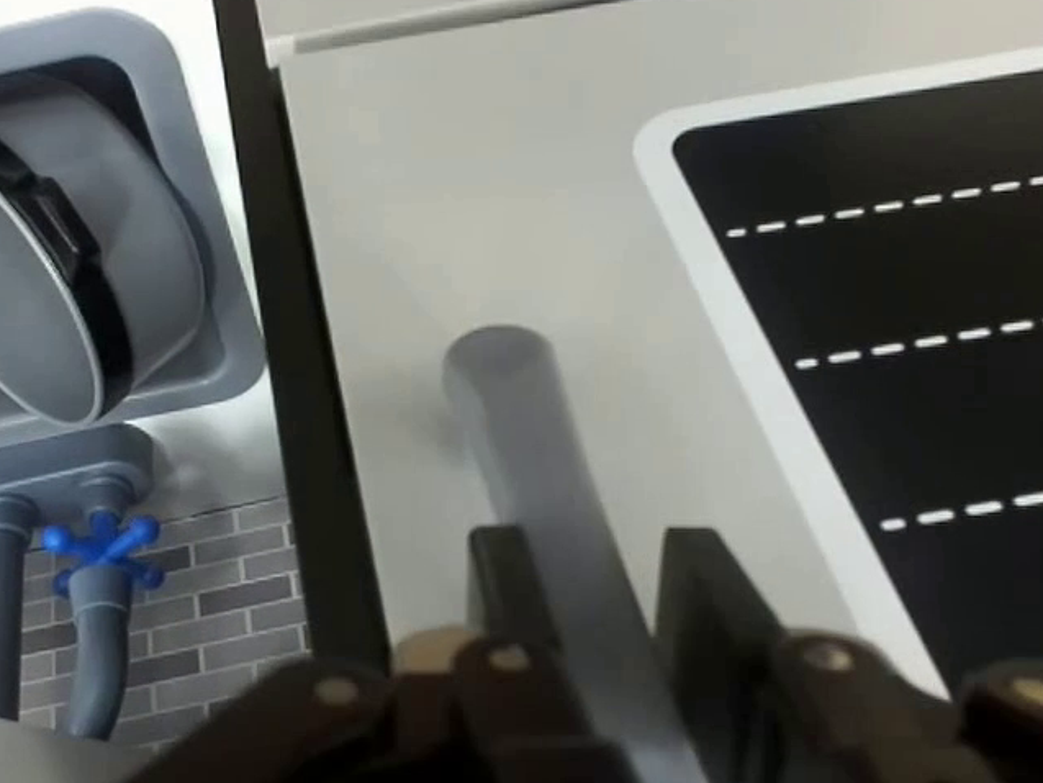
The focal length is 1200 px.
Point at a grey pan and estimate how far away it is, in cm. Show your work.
Location: (61, 249)
Edges: (1, 103), (115, 403)
Span in pixels = √((115 - 1)² + (403 - 103)²) = 321 px
Real span ≈ 10.9 cm
Distance = focal length · real span / span in pixels = 1200 · 10.9 / 321 = 40.7 cm
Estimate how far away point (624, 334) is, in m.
0.25
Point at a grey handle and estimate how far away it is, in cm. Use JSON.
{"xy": [505, 392], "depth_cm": 17.9}
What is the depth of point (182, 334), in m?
0.45
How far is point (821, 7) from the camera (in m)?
0.30
